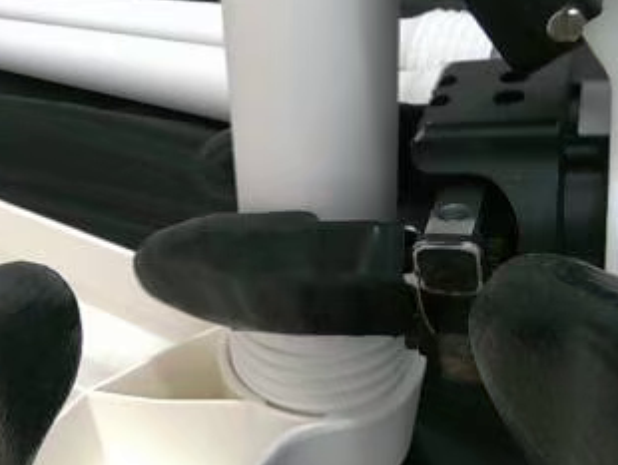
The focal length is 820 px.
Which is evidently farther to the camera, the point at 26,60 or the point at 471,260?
the point at 26,60

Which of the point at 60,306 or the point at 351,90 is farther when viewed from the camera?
the point at 351,90

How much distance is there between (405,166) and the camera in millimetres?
182

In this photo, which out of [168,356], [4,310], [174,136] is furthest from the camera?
[174,136]

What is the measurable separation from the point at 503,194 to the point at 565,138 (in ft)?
0.05

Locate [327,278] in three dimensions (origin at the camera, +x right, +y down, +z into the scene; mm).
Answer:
(3, 9, 156)

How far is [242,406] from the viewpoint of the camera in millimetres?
197

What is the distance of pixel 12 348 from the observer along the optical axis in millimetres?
77

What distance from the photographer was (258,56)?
0.516ft

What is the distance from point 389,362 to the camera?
19.2cm

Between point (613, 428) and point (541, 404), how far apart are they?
0.01m

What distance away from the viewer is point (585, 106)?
0.503ft

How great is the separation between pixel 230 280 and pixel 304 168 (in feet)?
0.09

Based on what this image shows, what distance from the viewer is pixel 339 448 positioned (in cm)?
19.5

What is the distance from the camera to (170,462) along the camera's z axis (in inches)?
8.23

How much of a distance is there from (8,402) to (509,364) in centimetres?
5.6

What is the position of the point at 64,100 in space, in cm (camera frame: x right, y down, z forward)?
(-12.8, -6.9, 41.6)

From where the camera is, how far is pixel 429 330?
161 millimetres

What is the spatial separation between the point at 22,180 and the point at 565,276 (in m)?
0.31

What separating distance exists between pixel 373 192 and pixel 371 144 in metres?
0.01

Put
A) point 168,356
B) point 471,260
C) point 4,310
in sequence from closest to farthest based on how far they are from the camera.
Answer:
point 4,310
point 471,260
point 168,356

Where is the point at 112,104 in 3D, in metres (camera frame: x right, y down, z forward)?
(-0.099, -0.064, 0.402)

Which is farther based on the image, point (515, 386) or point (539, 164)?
point (539, 164)
